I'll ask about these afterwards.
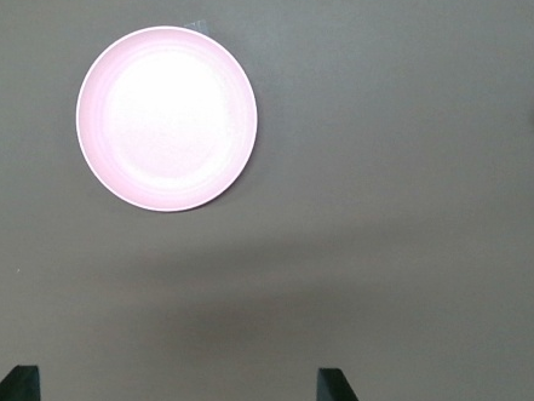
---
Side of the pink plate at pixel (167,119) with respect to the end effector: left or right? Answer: left
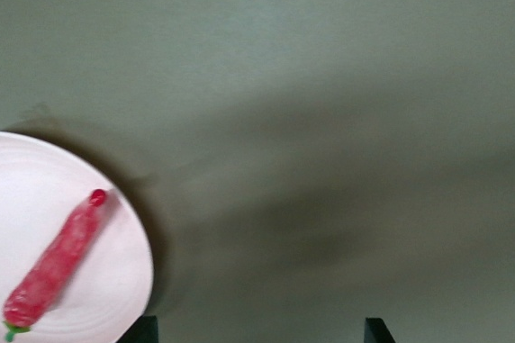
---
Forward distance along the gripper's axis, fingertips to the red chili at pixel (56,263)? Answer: 107 mm
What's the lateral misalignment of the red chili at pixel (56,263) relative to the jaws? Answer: left 169 mm
